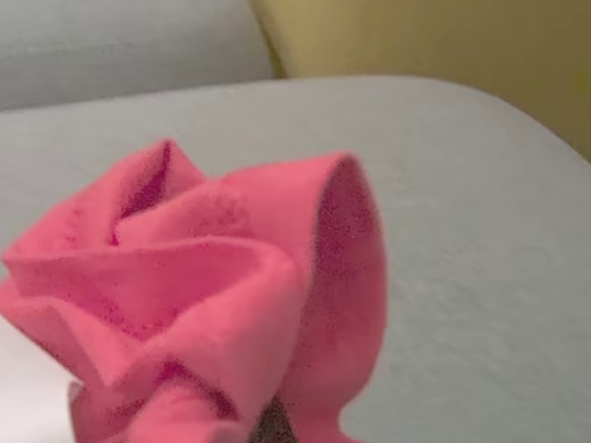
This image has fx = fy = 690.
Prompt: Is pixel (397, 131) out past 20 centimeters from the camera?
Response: yes

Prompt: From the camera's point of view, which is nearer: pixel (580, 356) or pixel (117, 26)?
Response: pixel (580, 356)

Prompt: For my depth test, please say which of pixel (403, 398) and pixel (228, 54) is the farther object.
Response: pixel (228, 54)

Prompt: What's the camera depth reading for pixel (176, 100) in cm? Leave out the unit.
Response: 40.3

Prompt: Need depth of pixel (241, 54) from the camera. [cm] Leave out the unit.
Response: 57.3

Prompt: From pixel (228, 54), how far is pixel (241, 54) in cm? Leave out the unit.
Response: 1.2

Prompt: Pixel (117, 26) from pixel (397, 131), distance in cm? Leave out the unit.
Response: 25.0

